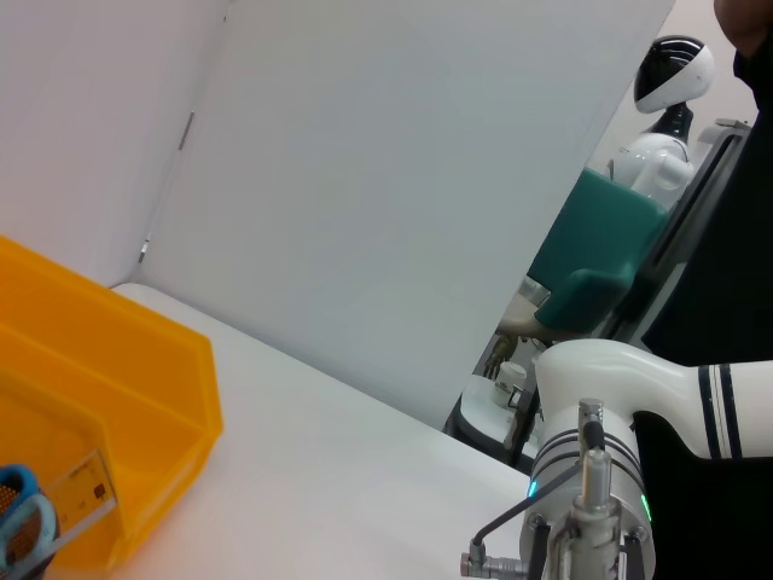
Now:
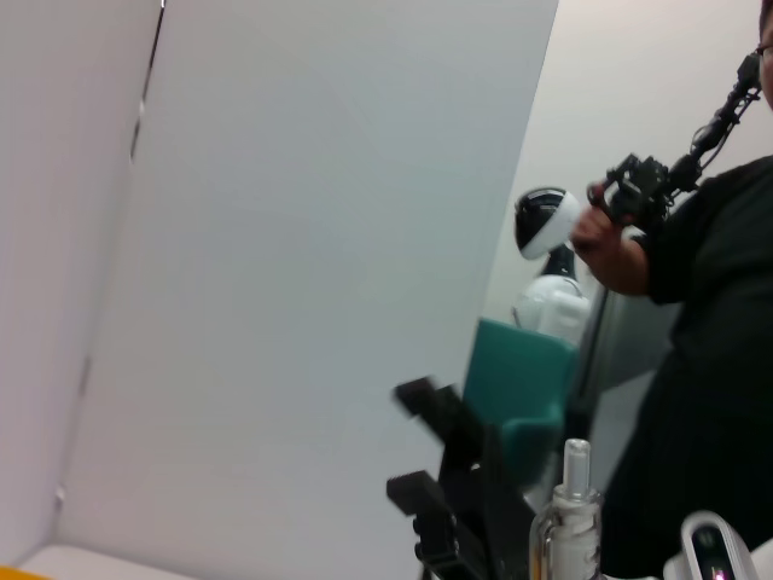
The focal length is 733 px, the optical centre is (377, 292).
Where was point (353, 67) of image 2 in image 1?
out of view
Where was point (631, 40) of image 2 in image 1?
out of view
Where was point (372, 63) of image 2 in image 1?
out of view
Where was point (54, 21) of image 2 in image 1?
out of view
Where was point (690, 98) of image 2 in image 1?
out of view
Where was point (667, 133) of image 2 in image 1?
out of view
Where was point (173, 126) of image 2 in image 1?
out of view
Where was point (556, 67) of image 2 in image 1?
out of view
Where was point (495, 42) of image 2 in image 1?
out of view
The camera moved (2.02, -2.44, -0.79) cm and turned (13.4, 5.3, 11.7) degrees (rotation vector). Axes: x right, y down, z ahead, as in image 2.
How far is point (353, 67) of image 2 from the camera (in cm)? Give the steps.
Match in image 1: out of view, so can't triangulate
Estimated depth ≈ 75.8 cm
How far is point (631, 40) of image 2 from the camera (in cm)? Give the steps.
Match in image 1: out of view, so can't triangulate
Estimated depth ≈ 217.0 cm
